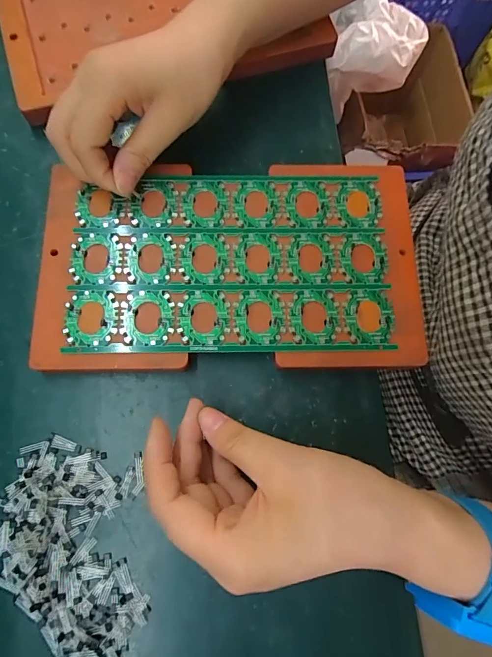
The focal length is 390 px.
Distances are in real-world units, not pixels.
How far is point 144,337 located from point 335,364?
117 millimetres

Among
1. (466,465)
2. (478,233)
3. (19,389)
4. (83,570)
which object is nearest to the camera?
(478,233)

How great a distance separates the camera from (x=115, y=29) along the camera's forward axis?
0.298 metres

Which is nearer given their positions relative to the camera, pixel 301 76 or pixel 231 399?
pixel 231 399

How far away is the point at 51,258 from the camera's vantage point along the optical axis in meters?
0.249

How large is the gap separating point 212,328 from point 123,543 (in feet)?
0.438

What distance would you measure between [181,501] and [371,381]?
14.5cm

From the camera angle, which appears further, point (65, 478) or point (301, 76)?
point (301, 76)

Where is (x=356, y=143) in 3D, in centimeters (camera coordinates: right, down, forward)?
(23.4, -38.9, 82.8)

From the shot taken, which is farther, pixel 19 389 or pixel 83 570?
pixel 19 389

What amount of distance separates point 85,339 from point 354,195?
0.649 ft

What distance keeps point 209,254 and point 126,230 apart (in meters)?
0.056

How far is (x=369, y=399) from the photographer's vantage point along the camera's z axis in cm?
25.2

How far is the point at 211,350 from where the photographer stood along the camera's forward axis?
0.779 ft

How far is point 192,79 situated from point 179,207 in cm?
7.3

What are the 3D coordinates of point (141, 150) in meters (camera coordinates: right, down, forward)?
(-0.064, -0.110, 0.242)

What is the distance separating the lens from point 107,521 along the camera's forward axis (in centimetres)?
22.6

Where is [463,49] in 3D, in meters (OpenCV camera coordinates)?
(0.555, -0.711, 1.002)

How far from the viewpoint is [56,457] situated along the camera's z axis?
232 millimetres

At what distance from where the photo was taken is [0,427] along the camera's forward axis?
23.7cm

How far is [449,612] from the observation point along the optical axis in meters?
0.177

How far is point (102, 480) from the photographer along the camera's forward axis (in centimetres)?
23.0

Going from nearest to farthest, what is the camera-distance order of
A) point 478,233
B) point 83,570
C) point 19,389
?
point 478,233
point 83,570
point 19,389
